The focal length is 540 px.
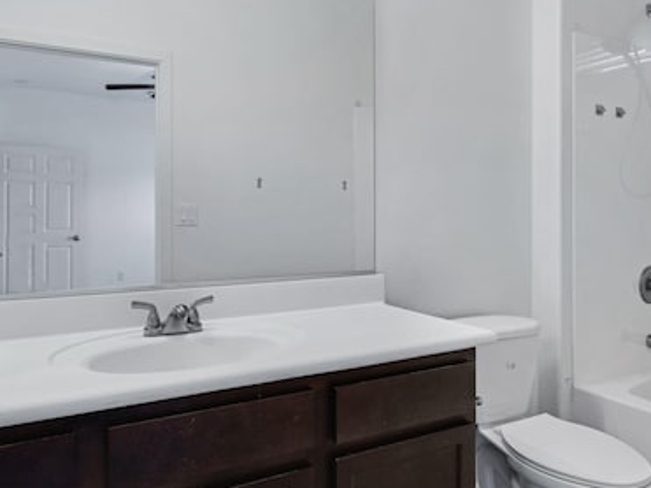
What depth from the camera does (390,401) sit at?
1196 millimetres

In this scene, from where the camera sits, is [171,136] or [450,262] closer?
[171,136]

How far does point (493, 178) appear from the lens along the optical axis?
207 cm

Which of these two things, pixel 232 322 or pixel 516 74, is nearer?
pixel 232 322

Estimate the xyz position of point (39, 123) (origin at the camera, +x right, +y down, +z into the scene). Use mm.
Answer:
(-752, -320, 1438)

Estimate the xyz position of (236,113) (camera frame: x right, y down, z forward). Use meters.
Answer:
(-0.27, -0.39, 1.60)

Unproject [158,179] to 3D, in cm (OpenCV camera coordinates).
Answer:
(-46, -18, 152)

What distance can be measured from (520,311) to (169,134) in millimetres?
1518

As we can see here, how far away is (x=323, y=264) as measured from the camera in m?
1.72

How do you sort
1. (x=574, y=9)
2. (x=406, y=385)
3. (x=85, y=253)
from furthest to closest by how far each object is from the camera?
1. (x=574, y=9)
2. (x=85, y=253)
3. (x=406, y=385)

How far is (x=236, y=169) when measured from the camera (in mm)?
1605

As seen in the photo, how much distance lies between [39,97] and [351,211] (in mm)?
941

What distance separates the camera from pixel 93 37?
4.66 ft

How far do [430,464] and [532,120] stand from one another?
150cm

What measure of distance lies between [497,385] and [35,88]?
165cm

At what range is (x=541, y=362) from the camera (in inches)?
84.9

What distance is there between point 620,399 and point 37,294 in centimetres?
199

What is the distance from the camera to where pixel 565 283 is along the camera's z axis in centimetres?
210

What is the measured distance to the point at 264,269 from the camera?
164 cm

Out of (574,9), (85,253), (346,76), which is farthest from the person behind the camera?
(574,9)

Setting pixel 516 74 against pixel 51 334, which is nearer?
pixel 51 334

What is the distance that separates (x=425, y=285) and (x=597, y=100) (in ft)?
3.52

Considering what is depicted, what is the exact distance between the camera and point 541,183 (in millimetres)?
2144
